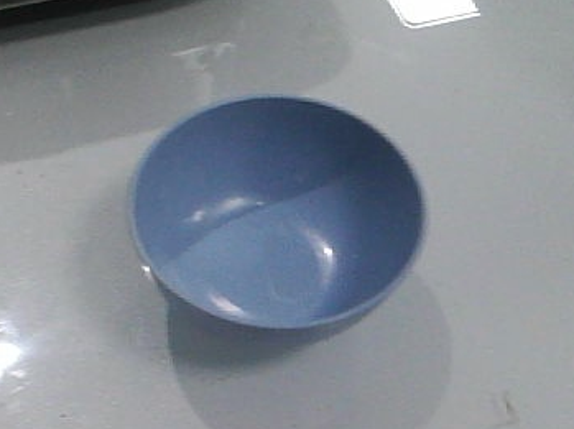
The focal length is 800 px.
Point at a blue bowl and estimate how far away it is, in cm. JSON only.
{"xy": [278, 209], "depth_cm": 42.4}
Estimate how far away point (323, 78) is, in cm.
48.6
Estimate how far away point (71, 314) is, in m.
0.397
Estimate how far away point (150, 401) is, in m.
0.373
